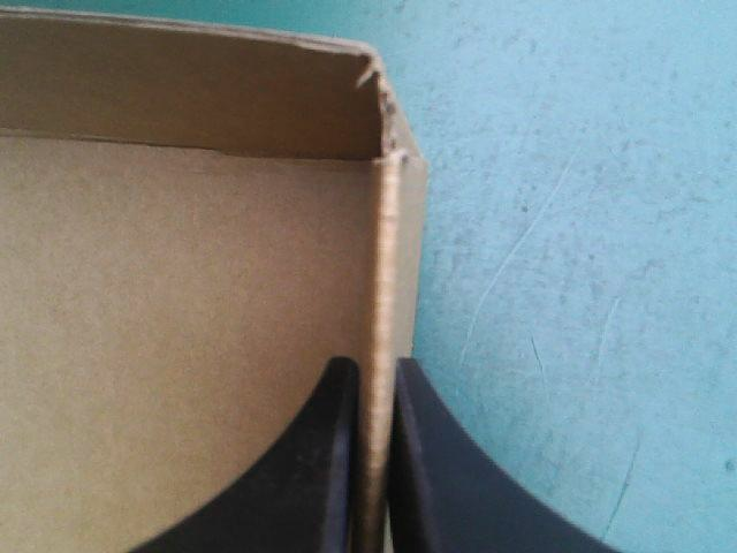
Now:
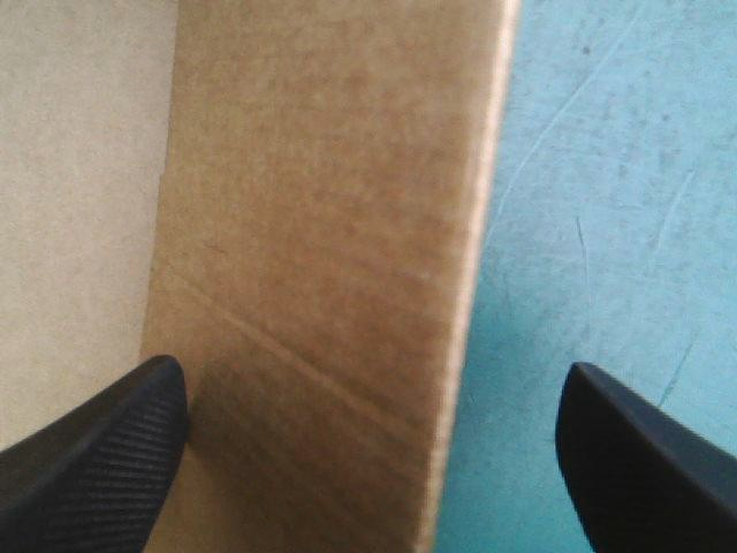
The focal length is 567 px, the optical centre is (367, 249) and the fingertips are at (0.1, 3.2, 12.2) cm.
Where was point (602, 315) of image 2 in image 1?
[561, 420]
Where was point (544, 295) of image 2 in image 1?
[511, 405]
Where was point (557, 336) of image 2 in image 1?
[527, 441]
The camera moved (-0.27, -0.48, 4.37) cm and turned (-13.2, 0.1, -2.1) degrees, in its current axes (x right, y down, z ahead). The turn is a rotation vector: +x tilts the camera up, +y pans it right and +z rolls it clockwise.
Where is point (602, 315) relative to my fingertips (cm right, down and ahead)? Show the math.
Same point in image 1: (561, 420)
Lens distortion: small
Corrected for the turn = (561, 420) rotated by (13.2, -0.1, 2.1) degrees = (548, 291)
Disparity in x = 548 − 602 = -54 px
Pixels from centre = 548 − 367 = 181 px
Depth = (focal length × move right − pixels from centre × move ahead) / disparity = (567 × (-0.27) − 181 × 4.37) / (-54) = (-153.09 − 790.97) / (-54) = -944.06 / (-54) = 17.5 cm
Right of the camera = (x − centre x) × depth / focal length = (602 − 367) × 17.5 / 567 = 7.3 cm
Down from the camera = (y − centre y) × depth / focal length = (315 − 249) × 17.5 / 567 = 2.0 cm
Offset = (right, down, depth) − fingertips = (7.3, 2.0, 17.5) − (0.1, 3.2, 12.2) = (7.2, -1.2, 5.3) cm
Between the fingers? no
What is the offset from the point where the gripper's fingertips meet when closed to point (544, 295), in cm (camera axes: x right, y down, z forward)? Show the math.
Same point in image 1: (511, 405)
Lens distortion: small
Corrected for the turn = (511, 405) rotated by (13.2, -0.1, 2.1) degrees = (502, 276)
Disparity in x = 502 − 544 = -42 px
Pixels from centre = 502 − 367 = 135 px
Depth = (focal length × move right − pixels from centre × move ahead) / disparity = (567 × (-0.27) − 135 × 4.37) / (-42) = (-153.09 − 589.95) / (-42) = -743.04 / (-42) = 17.7 cm
Right of the camera = (x − centre x) × depth / focal length = (544 − 367) × 17.7 / 567 = 5.5 cm
Down from the camera = (y − centre y) × depth / focal length = (295 − 249) × 17.7 / 567 = 1.4 cm
Offset = (right, down, depth) − fingertips = (5.5, 1.4, 17.7) − (0.1, 3.2, 12.2) = (5.4, -1.8, 5.5) cm
Between the fingers? no
